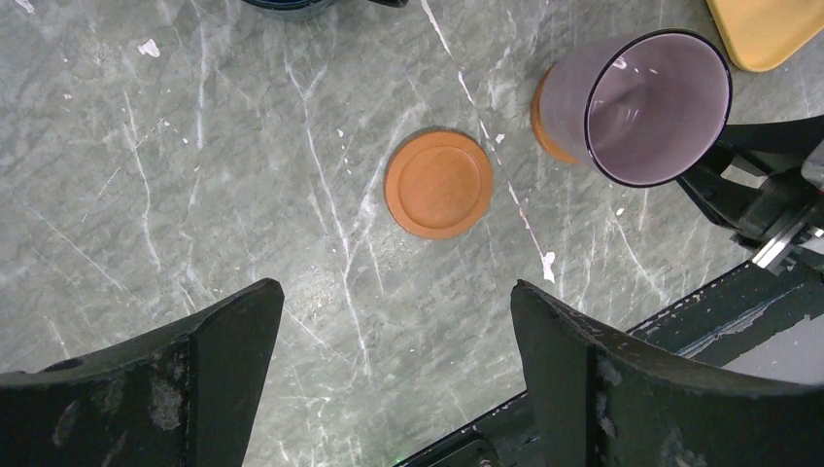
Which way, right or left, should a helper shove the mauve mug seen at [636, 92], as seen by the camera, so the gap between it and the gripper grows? Right
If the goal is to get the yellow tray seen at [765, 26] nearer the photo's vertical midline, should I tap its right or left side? Right
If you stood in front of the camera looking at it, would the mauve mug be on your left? Yes
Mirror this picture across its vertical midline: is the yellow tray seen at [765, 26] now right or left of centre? Left
